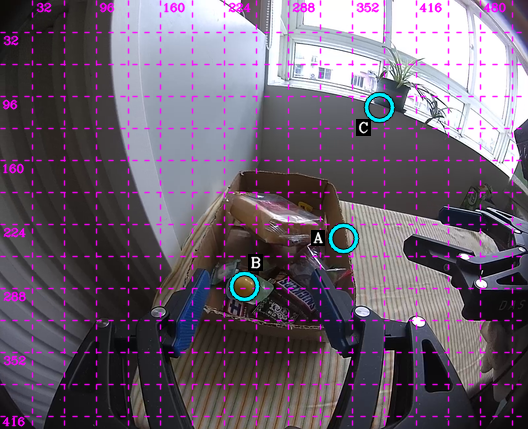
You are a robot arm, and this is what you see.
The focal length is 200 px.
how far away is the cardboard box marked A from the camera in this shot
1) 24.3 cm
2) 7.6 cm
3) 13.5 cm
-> 1) 24.3 cm
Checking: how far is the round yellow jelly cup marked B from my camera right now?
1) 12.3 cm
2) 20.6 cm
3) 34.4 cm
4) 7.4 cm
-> 2) 20.6 cm
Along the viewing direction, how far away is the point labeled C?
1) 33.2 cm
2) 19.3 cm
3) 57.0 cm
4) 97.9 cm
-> 3) 57.0 cm
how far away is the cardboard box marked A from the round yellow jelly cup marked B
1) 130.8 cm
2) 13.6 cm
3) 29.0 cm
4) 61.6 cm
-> 2) 13.6 cm
